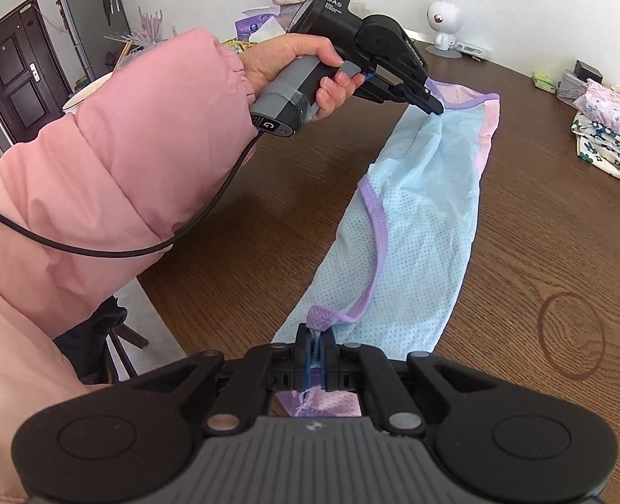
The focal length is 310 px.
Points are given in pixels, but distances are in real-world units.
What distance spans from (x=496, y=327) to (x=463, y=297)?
0.035m

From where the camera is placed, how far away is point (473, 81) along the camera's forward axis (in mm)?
455

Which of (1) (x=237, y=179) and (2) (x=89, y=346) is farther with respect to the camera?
(2) (x=89, y=346)

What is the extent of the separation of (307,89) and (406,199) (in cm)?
12.7

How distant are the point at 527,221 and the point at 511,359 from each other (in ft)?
0.477

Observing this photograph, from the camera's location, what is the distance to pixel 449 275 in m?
0.210

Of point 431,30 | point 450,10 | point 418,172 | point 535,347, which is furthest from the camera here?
point 431,30

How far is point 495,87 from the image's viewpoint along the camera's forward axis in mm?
440

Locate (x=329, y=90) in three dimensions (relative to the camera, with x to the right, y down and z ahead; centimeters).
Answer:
(1.7, -14.0, 24.5)

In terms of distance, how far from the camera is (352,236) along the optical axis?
239 mm

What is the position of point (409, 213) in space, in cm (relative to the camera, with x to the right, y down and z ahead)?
(8.2, -3.2, 24.7)

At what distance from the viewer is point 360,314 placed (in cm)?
19.5

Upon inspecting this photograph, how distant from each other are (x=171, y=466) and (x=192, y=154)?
21.4cm

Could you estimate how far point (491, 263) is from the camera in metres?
0.228

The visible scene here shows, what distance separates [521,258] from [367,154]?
196mm

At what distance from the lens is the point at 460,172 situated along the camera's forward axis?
277 mm

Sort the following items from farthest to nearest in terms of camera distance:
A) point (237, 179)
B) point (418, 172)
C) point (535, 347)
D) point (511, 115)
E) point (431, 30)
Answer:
1. point (431, 30)
2. point (511, 115)
3. point (237, 179)
4. point (418, 172)
5. point (535, 347)

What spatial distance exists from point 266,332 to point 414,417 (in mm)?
173

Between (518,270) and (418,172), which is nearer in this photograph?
(518,270)

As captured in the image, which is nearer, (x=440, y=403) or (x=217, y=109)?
(x=440, y=403)

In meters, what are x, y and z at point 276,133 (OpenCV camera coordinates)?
(-0.028, -0.098, 0.244)

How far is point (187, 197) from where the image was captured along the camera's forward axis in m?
0.229

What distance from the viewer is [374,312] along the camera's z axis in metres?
0.204
